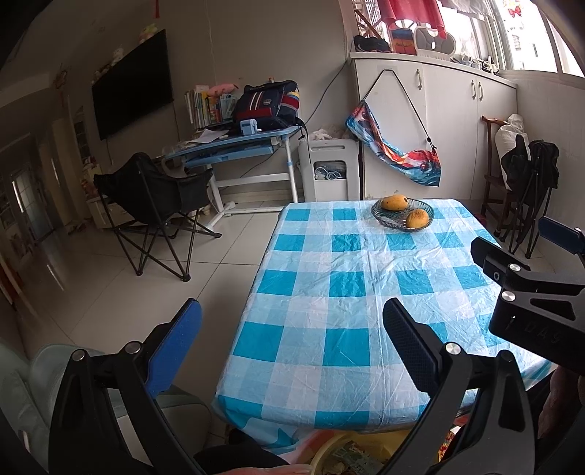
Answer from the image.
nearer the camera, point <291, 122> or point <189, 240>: point <291, 122>
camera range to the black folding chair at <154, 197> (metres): 0.842
